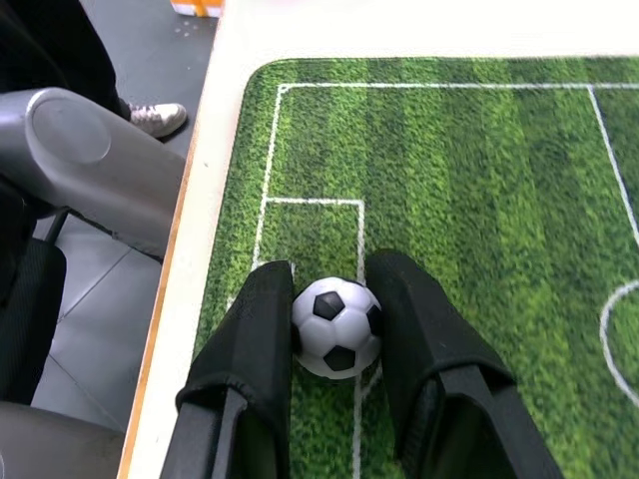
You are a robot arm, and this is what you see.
Operator: How far does the spot at pixel x=615, y=135 lie from the point of view of this shot? (Unit: cm)
Robot: 11.5 centimeters
Operator: Please give distance of the spot at pixel x=272, y=24 from the spot at pixel x=448, y=109. (Unit: cm)
Robot: 7.9 centimeters
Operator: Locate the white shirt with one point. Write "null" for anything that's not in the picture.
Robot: null
